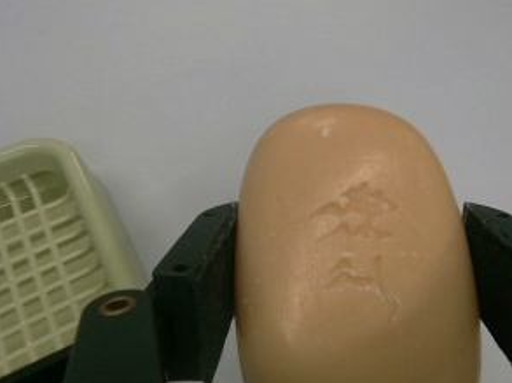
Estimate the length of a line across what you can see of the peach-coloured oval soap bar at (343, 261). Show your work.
True size ≈ 5.2 cm
Edges: (236, 261), (469, 261)
Size in the image = 469 - 236 = 233 px
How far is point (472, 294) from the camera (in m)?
0.084
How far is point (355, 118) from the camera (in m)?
0.094
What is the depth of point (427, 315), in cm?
7.5
